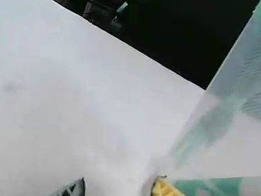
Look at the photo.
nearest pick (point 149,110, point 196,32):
Point 149,110
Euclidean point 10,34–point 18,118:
0.14 m
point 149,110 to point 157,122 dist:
0.02 m
